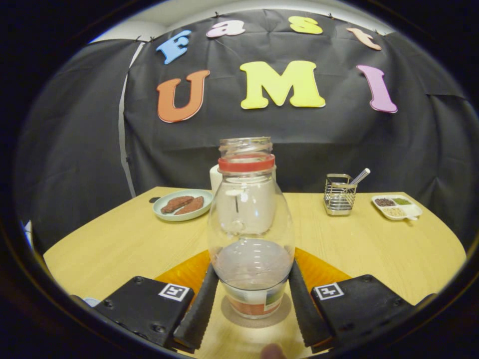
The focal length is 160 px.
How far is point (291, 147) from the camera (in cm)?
58.3
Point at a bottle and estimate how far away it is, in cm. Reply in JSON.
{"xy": [250, 231], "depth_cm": 8.9}
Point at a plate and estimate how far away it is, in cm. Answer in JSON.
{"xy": [170, 217], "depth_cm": 39.5}
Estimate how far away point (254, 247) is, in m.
0.09
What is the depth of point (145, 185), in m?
0.81
